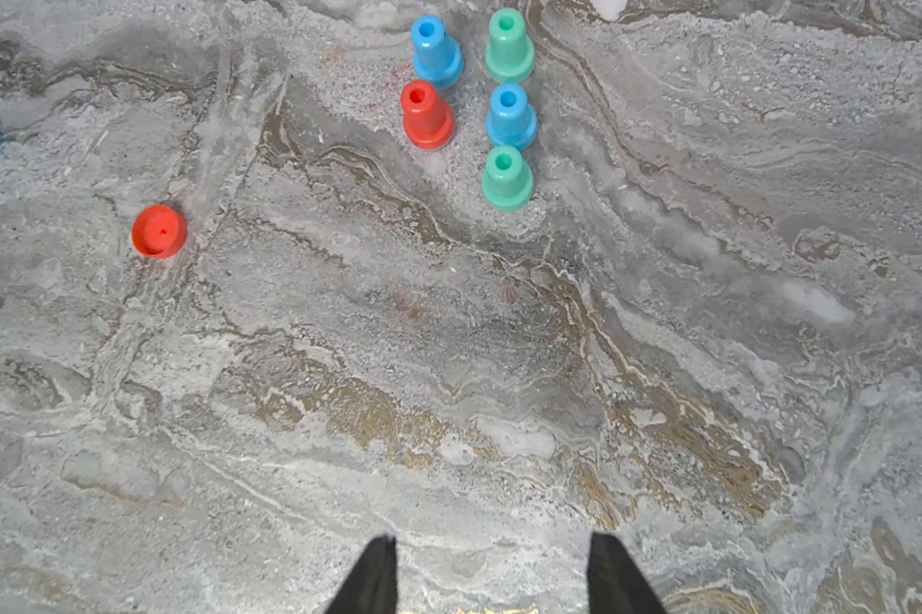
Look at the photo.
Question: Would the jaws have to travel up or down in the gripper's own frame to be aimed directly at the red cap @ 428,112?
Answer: up

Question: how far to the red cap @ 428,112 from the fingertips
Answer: roughly 20.1 centimetres

